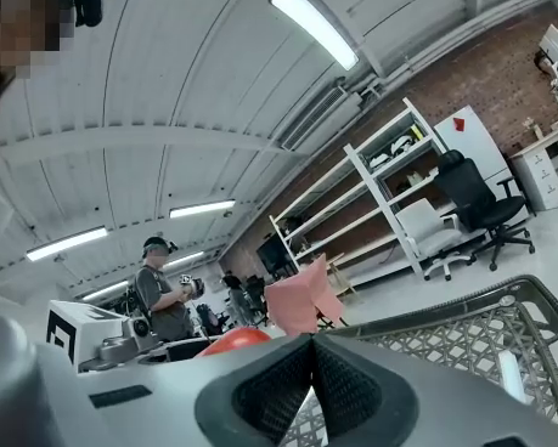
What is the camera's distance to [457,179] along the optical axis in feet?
4.321

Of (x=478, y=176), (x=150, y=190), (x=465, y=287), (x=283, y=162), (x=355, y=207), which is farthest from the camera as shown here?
(x=283, y=162)

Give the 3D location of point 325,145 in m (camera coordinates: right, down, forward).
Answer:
(0.798, -1.441, 3.164)

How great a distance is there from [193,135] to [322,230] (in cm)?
268.6

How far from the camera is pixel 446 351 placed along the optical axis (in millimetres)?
179

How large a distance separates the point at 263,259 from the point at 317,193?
2.192 meters

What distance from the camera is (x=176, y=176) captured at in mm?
2685

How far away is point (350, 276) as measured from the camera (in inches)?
123.92

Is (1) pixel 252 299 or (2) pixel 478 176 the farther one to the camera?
(1) pixel 252 299

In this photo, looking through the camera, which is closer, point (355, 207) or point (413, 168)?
point (413, 168)

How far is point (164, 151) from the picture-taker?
84.57 inches

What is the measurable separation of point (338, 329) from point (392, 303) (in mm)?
1668

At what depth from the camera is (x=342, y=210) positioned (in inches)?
126.67

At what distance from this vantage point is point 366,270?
9.517 feet

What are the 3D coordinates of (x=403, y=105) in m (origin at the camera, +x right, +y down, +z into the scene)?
(1.795, -1.890, 2.190)

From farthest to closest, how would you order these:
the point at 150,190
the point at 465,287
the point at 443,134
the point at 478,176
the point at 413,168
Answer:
the point at 150,190 > the point at 413,168 > the point at 443,134 > the point at 478,176 > the point at 465,287

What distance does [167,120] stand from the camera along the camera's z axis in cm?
183.0

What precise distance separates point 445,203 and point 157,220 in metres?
4.785

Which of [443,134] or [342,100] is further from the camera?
[342,100]

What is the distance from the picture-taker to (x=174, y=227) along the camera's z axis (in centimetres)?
386.1

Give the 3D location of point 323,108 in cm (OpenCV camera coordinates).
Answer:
(58.5, -165.7, 238.1)

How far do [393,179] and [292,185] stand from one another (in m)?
2.076

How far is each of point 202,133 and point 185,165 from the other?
65.9cm
